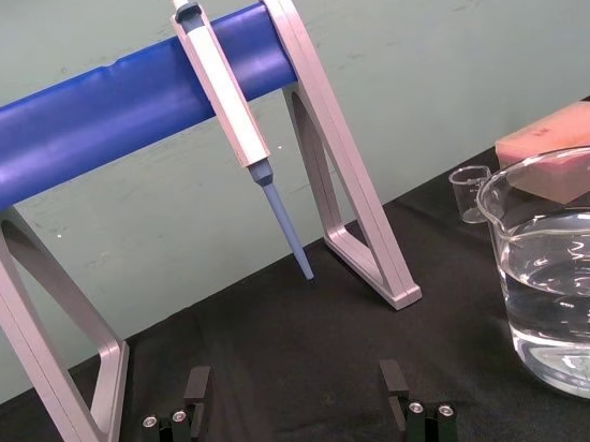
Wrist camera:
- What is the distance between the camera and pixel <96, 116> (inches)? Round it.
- 13 in.
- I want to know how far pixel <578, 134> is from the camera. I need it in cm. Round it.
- 41 cm.
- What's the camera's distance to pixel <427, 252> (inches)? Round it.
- 17 in.
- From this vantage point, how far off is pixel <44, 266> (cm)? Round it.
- 38 cm.
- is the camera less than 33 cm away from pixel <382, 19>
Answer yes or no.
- No.
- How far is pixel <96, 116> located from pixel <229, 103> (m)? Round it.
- 0.11 m.
